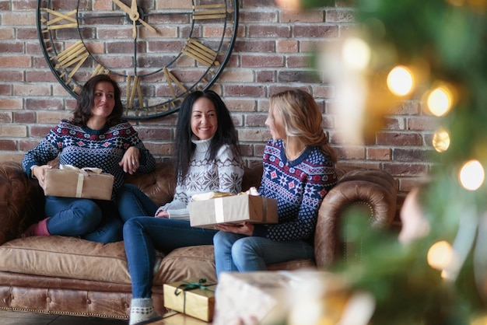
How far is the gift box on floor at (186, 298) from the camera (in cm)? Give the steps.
Edges: (163, 300), (214, 300)
Actual size ≈ 20.1 cm
Apparent size = 214 − 163 = 51 px
Focal length ≈ 1150 px
Distance from the camera = focal length × actual size ÷ apparent size = 1150 × 20.1 ÷ 51 = 453.2 cm
